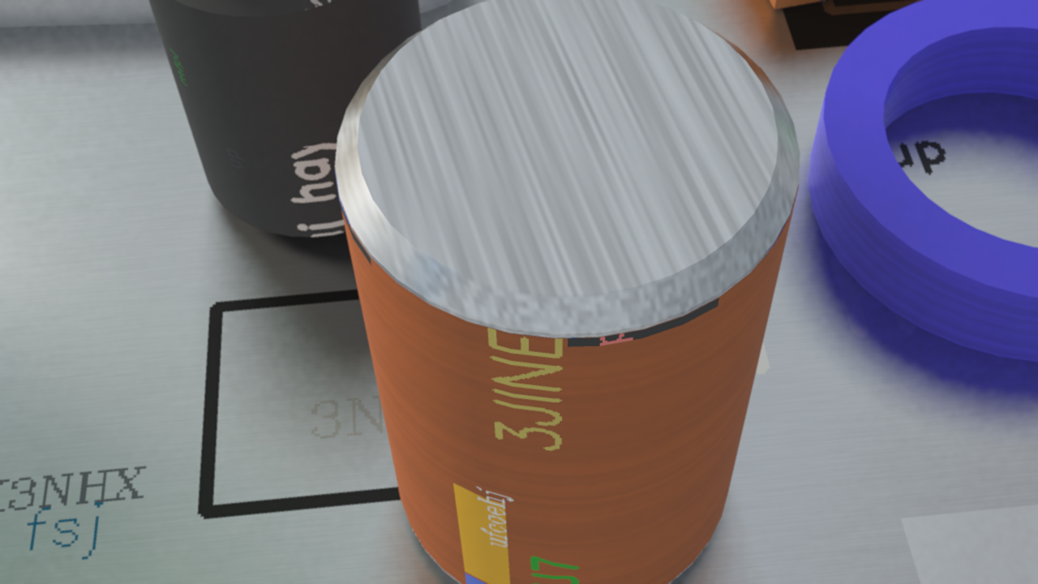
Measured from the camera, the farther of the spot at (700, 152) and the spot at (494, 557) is the spot at (494, 557).
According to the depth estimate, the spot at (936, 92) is 0.354 m from the camera.
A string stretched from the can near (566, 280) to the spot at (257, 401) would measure 0.140 m.
